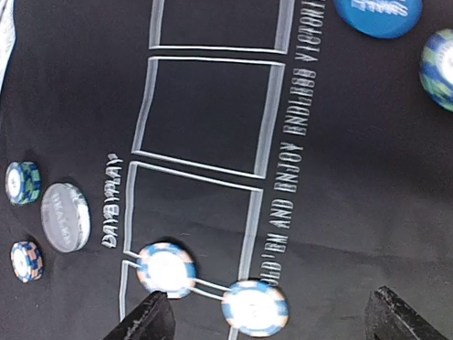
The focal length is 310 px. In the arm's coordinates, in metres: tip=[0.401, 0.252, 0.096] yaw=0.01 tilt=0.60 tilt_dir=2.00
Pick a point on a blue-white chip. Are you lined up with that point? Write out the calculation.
Blue-white chip: pixel (255, 306)
Going straight down, the gripper lands at: (307, 251)
Offset right in the image ≈ -0.033 m
Offset up in the image ≈ -0.038 m
Image right, in the arm's axes = (cos(yaw), sin(yaw)) = (cos(0.01), sin(0.01)) = (1.000, 0.010)
Image up, in the arm's axes = (-sin(yaw), cos(yaw)) = (-0.010, 1.000)
Move = offset right × image right + offset up × image up = -0.033 × (1.000, 0.010) + (-0.038) × (-0.010, 1.000) = (-0.033, -0.038) m
Goal = tip + move = (0.401, 0.252) + (-0.033, -0.038) = (0.368, 0.214) m
Distance to move = √((-0.033)² + (-0.038)²) = 0.050 m
Lined up (within 0.02 m)? 0.050 ≥ 0.02, so no
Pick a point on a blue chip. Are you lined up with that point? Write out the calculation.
Blue chip: pixel (378, 0)
Going straight down, the gripper lands at: (307, 251)
Offset right in the image ≈ 0.051 m
Offset up in the image ≈ 0.146 m
Image right, in the arm's axes = (cos(yaw), sin(yaw)) = (cos(0.01), sin(0.01)) = (1.000, 0.010)
Image up, in the arm's axes = (-sin(yaw), cos(yaw)) = (-0.010, 1.000)
Move = offset right × image right + offset up × image up = 0.051 × (1.000, 0.010) + 0.146 × (-0.010, 1.000) = (0.050, 0.147) m
Goal = tip + move = (0.401, 0.252) + (0.050, 0.147) = (0.451, 0.399) m
Distance to move = √(0.050² + 0.147²) = 0.155 m
Lined up (within 0.02 m)? 0.155 ≥ 0.02, so no
